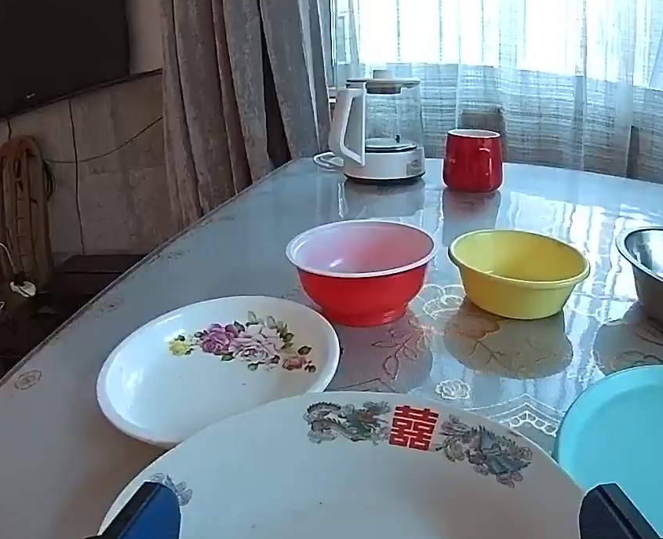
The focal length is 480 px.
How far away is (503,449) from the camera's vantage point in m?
0.188

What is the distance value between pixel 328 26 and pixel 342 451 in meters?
1.162

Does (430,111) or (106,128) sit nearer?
(430,111)

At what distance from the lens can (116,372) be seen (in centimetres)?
28.3

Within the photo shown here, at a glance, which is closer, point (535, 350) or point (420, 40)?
point (535, 350)

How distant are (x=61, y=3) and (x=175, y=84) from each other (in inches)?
25.89

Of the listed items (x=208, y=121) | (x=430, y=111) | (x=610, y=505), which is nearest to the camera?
(x=610, y=505)

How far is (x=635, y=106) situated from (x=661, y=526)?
1.156 metres

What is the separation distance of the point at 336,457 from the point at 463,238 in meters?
0.254

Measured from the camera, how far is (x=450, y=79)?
1.117m

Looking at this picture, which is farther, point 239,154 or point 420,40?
point 239,154

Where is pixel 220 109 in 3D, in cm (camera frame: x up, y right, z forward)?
(44.1, -30.6, 124.3)

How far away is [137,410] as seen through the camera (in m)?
0.268

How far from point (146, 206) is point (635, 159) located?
4.883 ft

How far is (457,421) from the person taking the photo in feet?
0.674

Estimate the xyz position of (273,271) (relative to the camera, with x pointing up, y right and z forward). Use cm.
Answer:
(-0.2, -5.7, 47.0)

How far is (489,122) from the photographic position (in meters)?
1.150

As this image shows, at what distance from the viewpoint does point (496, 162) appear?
2.201 ft

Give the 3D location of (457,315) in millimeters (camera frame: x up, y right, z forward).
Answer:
(-36, 98, 369)

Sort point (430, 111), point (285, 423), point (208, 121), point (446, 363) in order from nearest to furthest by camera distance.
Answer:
point (285, 423)
point (446, 363)
point (430, 111)
point (208, 121)

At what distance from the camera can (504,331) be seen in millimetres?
342

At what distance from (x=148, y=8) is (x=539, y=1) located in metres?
1.103

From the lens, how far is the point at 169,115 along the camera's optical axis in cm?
129.8
